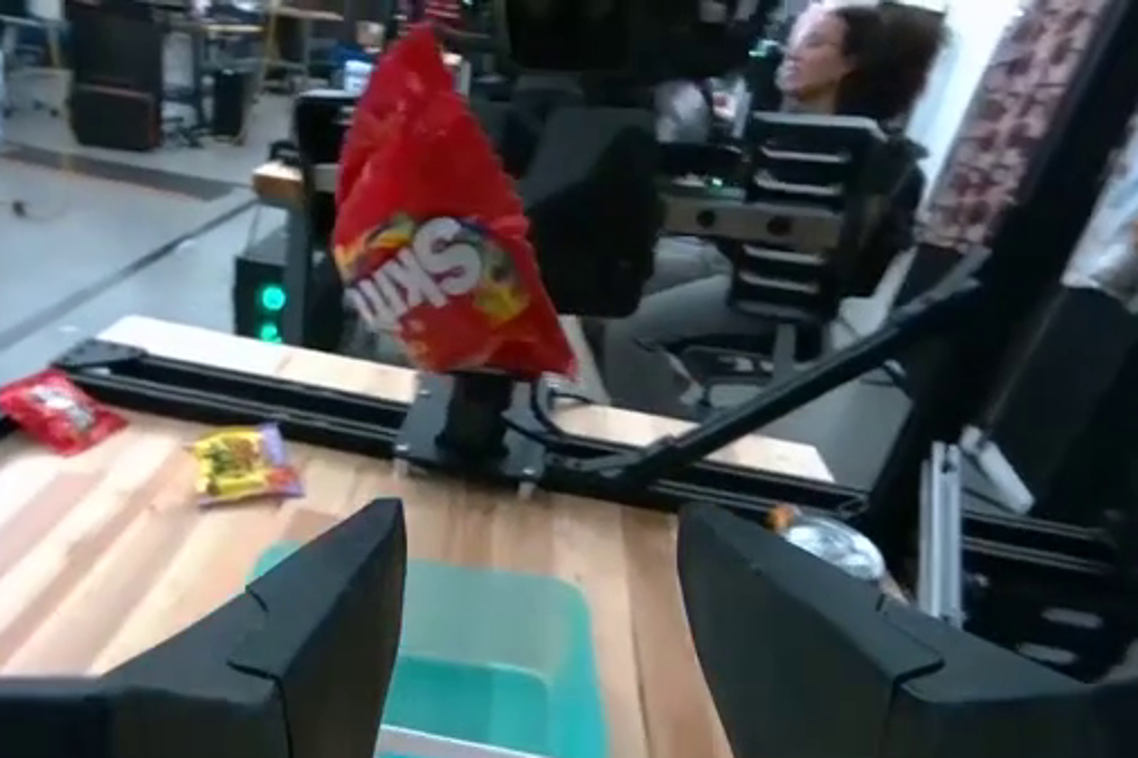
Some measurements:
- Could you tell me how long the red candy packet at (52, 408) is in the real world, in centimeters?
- 8.5 cm
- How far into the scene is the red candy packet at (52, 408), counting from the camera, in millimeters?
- 587 mm
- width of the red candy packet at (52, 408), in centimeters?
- 5.3 cm
